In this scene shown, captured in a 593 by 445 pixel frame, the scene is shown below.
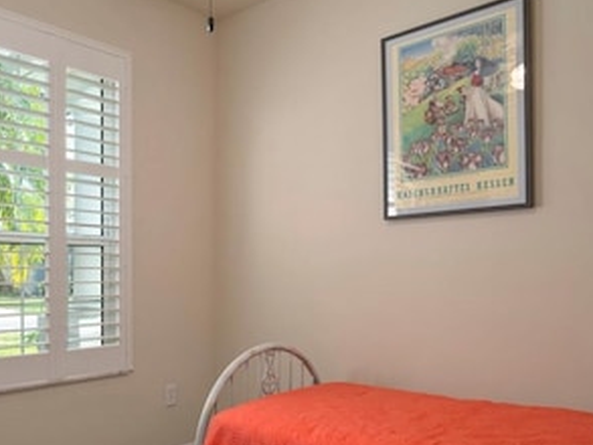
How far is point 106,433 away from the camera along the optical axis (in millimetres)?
3137

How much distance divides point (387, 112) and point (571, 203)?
984 mm

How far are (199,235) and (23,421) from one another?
167cm

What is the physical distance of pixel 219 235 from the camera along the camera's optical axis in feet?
13.0

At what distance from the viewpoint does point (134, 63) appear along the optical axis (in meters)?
3.47

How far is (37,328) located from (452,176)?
7.33 ft

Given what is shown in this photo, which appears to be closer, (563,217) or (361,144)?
(563,217)

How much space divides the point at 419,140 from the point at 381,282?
0.76 metres

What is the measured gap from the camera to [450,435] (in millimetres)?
2207

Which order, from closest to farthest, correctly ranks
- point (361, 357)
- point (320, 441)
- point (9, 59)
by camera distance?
point (320, 441) < point (9, 59) < point (361, 357)

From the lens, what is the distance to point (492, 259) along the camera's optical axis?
9.68 ft

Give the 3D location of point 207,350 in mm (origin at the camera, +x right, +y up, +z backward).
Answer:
(-625, -892, -3888)

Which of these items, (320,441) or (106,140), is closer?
(320,441)

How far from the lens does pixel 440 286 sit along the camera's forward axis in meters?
3.08

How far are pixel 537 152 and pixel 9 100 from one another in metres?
2.51

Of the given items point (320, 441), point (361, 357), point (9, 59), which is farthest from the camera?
point (361, 357)

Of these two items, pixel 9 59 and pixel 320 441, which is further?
pixel 9 59

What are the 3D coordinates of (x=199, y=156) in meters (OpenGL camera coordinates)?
(-0.68, 0.44, -3.91)

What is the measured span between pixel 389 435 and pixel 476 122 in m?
1.58

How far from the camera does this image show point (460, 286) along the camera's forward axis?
119 inches

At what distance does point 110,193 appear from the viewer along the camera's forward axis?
3263 millimetres

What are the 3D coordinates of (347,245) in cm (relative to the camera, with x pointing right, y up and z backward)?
(26, -14, -340)

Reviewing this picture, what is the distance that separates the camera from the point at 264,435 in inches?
89.6
